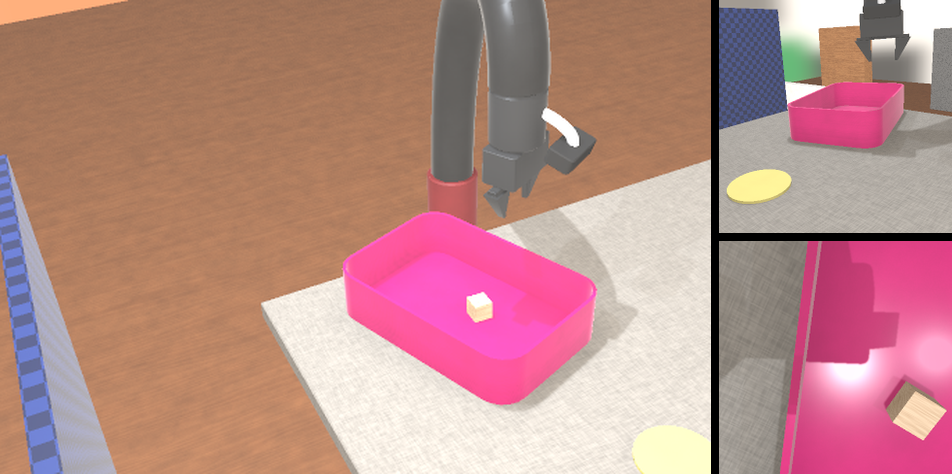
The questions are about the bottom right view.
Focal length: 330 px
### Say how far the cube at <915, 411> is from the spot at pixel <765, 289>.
Approx. 5 inches.

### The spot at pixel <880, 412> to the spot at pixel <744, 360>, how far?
Approx. 4 inches.

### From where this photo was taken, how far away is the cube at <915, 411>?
Approx. 9 inches.

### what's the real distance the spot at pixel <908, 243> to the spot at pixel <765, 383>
Approx. 5 inches.

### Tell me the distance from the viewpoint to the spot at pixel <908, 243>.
Approx. 9 inches.

